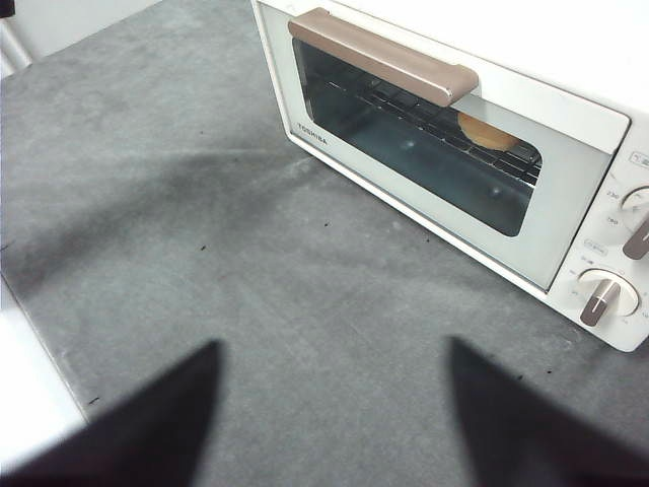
The handle located at 427,76 is on the left or the right of the end effector?
Looks like right.

How far is the fingertip position from the cream-white oven?
The fingertips are 20.8 centimeters from the cream-white oven.

Where along the depth axis is the handle located at 427,76, counting from the camera?
Roughly 25.0 centimeters.

What vertical offset, in the gripper frame, lies between the handle located at 427,76 and the gripper's approach axis?
Go 6.6 centimeters up.

